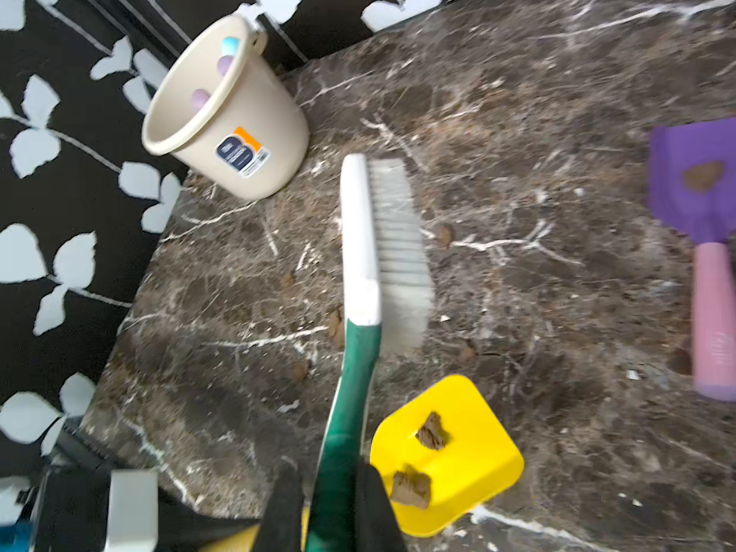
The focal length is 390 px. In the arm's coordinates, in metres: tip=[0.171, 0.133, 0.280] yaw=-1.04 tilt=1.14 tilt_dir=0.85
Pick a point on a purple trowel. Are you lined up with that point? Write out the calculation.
Purple trowel: at (711, 185)
Spot straight below the gripper: (325, 482)
Error right in the picture ≈ 0.175 m
Error up in the picture ≈ 0.196 m
Picture right, in the arm's axes = (cos(yaw), sin(yaw)) = (cos(-1.04), sin(-1.04)) = (0.506, -0.862)
Picture up, in the arm's axes = (-sin(yaw), cos(yaw)) = (0.862, 0.506)
Move = error right × picture right + error up × picture up = 0.175 × (0.506, -0.862) + 0.196 × (0.862, 0.506) = (0.258, -0.052) m
Target = tip + move = (0.171, 0.133) + (0.258, -0.052) = (0.429, 0.081) m
Length of the move = √(0.258² + (-0.052)²) = 0.263 m
Lined up (within 0.02 m)? 0.263 ≥ 0.02, so no
